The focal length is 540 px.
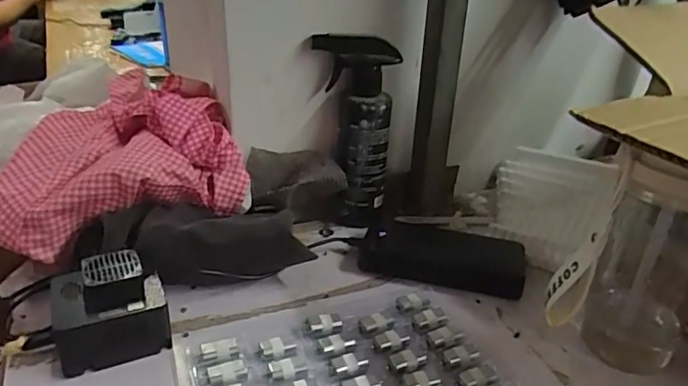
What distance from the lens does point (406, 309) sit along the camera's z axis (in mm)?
462

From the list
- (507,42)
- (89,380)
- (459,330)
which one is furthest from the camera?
(507,42)

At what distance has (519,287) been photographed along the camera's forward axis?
490mm

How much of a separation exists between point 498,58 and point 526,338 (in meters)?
0.35

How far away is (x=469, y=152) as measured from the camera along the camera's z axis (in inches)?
26.11

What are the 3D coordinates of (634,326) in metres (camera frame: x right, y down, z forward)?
(0.236, 0.109, 0.438)

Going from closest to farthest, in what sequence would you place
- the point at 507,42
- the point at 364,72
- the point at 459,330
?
the point at 459,330 → the point at 364,72 → the point at 507,42

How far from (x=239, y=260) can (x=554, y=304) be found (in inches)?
10.34

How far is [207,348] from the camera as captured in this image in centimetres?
40.6

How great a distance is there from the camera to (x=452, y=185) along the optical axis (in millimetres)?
672

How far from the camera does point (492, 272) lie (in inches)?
19.36

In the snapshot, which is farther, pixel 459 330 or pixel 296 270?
pixel 296 270

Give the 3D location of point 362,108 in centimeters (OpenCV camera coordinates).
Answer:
(1.9, -8.5, 54.0)

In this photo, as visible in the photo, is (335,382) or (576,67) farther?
(576,67)

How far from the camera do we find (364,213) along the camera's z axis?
23.55 inches

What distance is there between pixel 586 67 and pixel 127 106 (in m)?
0.56

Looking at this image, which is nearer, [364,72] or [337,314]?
[337,314]

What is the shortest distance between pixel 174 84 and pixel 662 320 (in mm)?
516

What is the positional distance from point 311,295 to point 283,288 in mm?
27

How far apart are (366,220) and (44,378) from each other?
0.34 metres

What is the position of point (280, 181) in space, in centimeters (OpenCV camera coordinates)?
(-7.0, -1.3, 58.6)

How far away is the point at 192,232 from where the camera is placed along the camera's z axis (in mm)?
458

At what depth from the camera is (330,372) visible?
397mm
